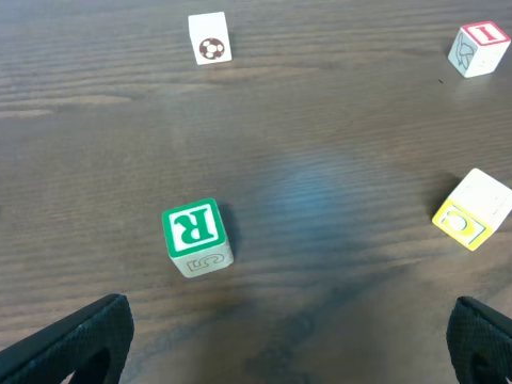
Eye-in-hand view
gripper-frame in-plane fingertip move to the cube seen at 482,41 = right: 15 cm; up: 6 cm
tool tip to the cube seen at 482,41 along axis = 23 cm
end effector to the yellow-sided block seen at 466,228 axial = 10 cm
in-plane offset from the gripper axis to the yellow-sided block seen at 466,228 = right: 10 cm; down: 3 cm
